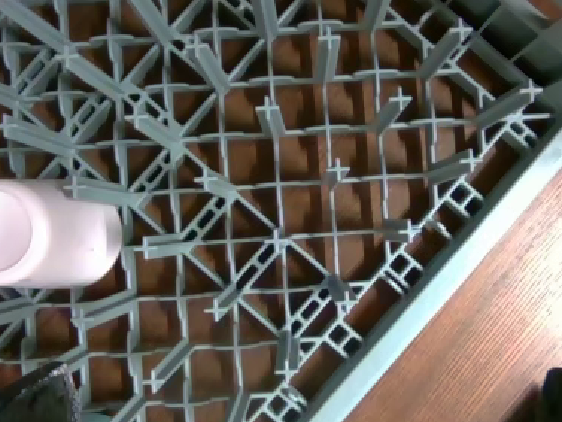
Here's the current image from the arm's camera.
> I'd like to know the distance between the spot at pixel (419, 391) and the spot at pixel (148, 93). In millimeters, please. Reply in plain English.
Straight line: 303 mm.
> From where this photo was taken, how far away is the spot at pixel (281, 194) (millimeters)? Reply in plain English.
Roughly 355 mm from the viewpoint.
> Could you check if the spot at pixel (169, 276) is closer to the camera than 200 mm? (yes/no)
No
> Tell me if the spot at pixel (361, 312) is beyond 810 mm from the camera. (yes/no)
No
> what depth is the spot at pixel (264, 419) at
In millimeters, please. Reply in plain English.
About 355 mm.
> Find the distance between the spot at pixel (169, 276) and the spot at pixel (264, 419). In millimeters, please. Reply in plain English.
I get 127 mm.
